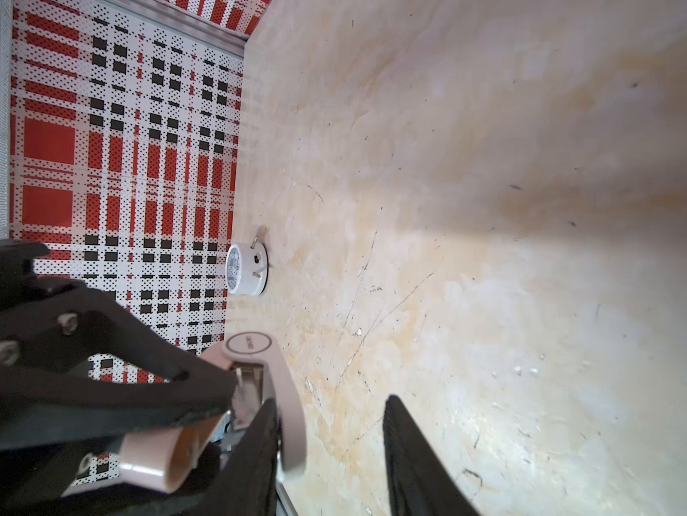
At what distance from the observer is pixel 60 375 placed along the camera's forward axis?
0.077 m

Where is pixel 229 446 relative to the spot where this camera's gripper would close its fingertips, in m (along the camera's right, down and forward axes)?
(-0.023, -0.004, -0.023)

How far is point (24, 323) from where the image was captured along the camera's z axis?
0.287 ft

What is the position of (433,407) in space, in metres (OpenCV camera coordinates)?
(0.062, 0.098, 0.208)

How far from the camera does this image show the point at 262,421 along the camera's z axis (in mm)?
84

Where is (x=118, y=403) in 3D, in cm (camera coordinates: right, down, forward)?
(-6.4, 3.8, 7.9)

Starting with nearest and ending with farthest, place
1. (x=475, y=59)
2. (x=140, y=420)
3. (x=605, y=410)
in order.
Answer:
(x=140, y=420)
(x=605, y=410)
(x=475, y=59)

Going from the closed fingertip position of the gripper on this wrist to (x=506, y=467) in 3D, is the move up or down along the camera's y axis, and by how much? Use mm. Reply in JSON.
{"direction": "down", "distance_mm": 62}

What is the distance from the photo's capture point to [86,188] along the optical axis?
21.91 inches

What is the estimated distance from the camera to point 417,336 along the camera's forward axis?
0.727 ft

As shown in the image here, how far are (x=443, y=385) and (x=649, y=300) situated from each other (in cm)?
11.6

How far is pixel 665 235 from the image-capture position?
0.404 feet

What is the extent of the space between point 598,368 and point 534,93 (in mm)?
135

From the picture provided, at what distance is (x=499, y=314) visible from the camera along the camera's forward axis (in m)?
0.175

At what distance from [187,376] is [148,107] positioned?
0.719m

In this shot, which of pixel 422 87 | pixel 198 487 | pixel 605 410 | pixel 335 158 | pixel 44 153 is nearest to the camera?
pixel 198 487

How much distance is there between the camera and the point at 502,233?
0.174 meters

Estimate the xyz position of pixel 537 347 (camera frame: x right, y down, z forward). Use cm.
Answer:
(10.2, 4.4, 15.9)

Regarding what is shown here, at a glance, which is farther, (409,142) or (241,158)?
(241,158)

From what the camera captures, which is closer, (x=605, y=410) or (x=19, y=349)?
(x=19, y=349)

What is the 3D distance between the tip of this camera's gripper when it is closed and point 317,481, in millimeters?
299

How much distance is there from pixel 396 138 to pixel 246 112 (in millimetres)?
493

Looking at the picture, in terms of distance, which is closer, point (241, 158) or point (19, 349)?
point (19, 349)

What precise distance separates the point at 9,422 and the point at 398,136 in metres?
0.256

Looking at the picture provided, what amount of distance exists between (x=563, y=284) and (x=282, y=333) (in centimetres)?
34.4

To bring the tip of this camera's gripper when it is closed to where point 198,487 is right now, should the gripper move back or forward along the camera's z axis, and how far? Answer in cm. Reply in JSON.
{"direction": "back", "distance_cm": 3.5}

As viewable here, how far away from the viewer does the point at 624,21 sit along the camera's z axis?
0.134m
